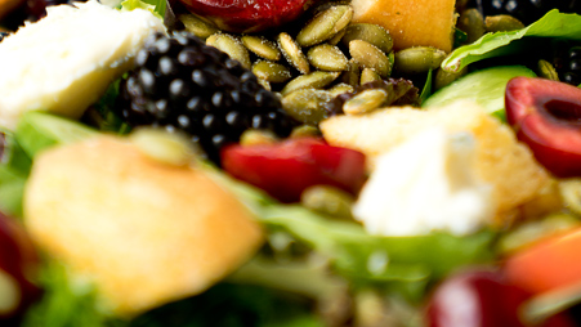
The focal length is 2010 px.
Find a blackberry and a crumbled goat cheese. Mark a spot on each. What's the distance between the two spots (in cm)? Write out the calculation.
Blackberry: at (197, 93), depth ≈ 34.6 cm
Crumbled goat cheese: at (62, 61), depth ≈ 35.6 cm
Gap in the image plane ≈ 2.5 cm
Depth gap = 35.6 - 34.6 = 1.0 cm
Distance = sqrt(gap in the image plane^2 + depth gap^2) = sqrt(2.5^2 + 1.0^2) = 2.7 cm
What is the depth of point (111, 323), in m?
0.309
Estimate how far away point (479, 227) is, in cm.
32.4
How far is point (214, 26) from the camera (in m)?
0.379
